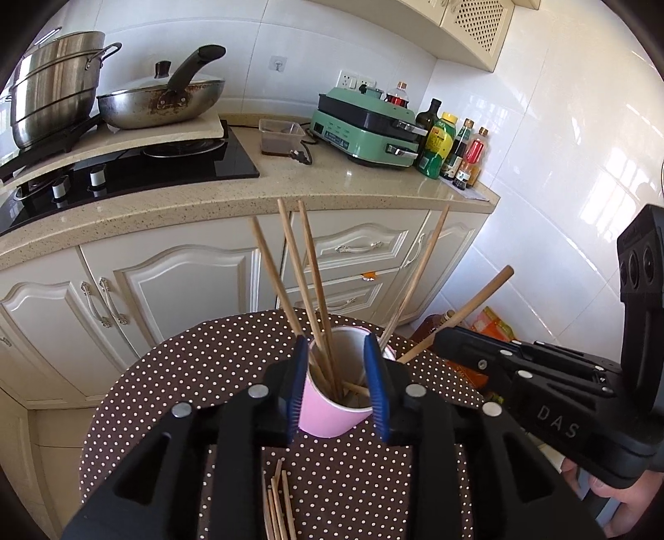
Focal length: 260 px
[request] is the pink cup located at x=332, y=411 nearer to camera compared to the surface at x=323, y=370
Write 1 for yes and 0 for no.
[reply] 1
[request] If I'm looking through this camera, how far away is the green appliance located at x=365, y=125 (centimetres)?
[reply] 56.0 cm
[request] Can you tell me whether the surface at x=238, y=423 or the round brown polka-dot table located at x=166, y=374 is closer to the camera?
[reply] the surface at x=238, y=423
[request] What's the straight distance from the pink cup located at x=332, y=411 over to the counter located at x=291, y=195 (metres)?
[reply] 0.348 m
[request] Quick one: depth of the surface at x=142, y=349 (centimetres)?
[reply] 48.9 cm
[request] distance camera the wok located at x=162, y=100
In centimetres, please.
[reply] 29.2 cm
